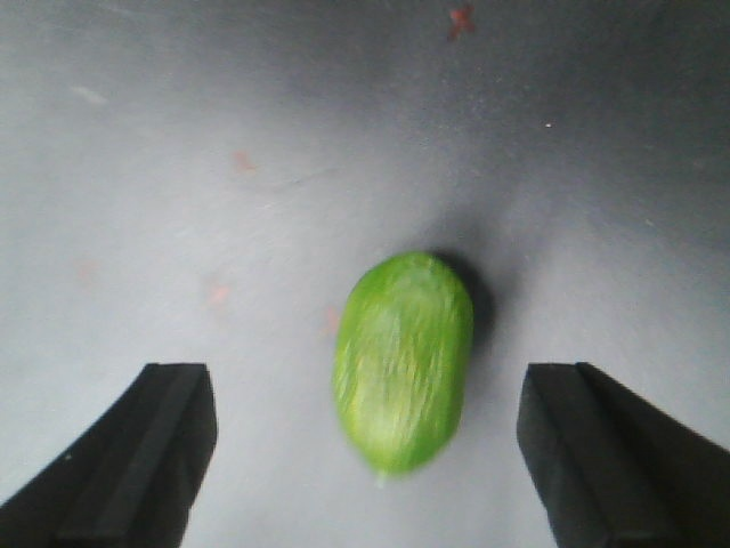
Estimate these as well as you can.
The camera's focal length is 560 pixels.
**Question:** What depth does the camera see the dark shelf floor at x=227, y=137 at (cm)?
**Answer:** 24.7 cm

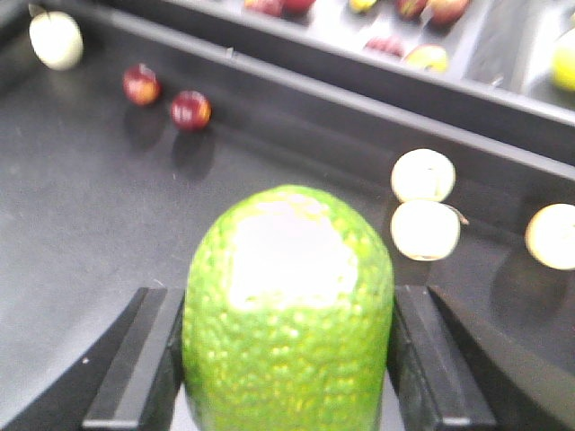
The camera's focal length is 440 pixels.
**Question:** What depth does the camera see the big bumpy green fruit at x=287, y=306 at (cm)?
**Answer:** 9.9 cm

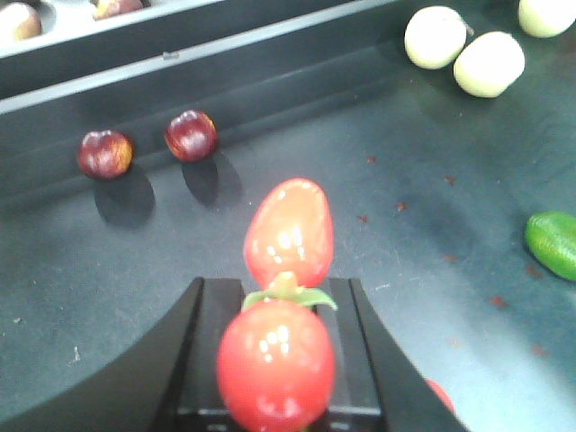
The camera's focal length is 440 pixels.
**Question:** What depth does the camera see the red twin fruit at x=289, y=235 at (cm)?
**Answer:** 12.0 cm

